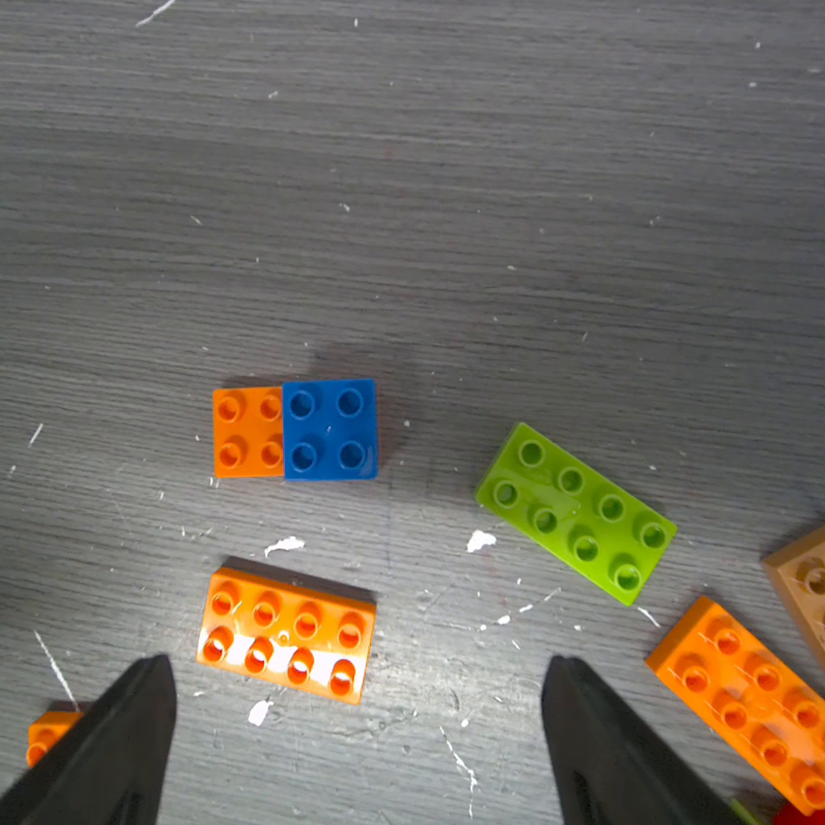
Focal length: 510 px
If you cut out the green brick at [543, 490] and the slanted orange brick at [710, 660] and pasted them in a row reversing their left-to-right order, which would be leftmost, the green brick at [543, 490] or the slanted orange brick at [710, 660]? The slanted orange brick.
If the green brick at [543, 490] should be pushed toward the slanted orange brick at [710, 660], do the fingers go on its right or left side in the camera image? Left.
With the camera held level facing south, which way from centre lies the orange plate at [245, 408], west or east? East.
